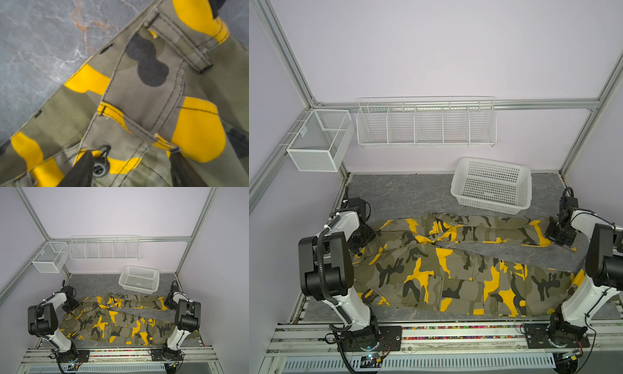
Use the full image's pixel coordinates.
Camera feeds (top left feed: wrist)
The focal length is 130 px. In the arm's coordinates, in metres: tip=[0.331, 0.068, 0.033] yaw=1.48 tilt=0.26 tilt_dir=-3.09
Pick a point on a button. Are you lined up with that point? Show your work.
Button: at (100, 168)
Spot straight below the gripper: (128, 137)
Offset right in the image: about -0.020 m
Offset up in the image: about -0.009 m
Image right, in the arm's axes = (cos(yaw), sin(yaw)) = (cos(1.48), sin(1.48)) = (0.091, 0.996)
Image up, in the arm's axes = (-sin(yaw), cos(yaw)) = (-0.996, 0.091)
Move = offset right * image right + offset up * image up = -0.020 * (0.091, 0.996) + (-0.009) * (-0.996, 0.091) = (0.007, -0.021) m
New position = tip + move = (0.331, 0.068) + (0.007, -0.021) = (0.338, 0.047) m
Length of the move = sqrt(0.007^2 + (-0.021)^2) = 0.022 m
Lined up (within 0.02 m)? 0.022 >= 0.02, so no
